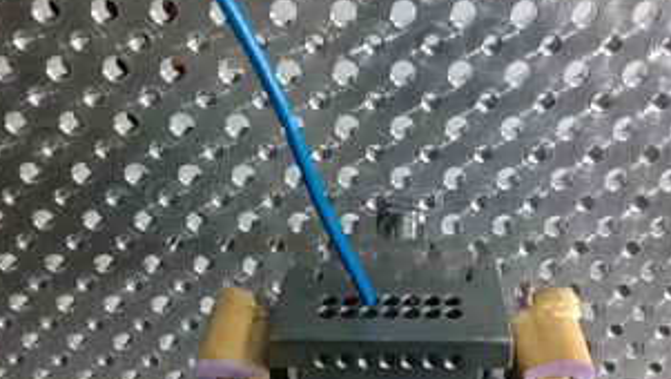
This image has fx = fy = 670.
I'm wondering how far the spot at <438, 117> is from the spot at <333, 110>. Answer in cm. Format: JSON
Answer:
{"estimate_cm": 3.8}
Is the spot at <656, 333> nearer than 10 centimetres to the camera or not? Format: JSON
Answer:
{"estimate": false}
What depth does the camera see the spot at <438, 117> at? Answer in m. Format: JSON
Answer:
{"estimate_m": 0.240}
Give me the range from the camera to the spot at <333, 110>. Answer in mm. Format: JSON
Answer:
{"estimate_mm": 243}
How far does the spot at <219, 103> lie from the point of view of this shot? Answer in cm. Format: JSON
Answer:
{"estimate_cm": 24.5}
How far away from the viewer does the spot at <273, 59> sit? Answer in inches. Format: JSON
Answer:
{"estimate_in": 9.3}
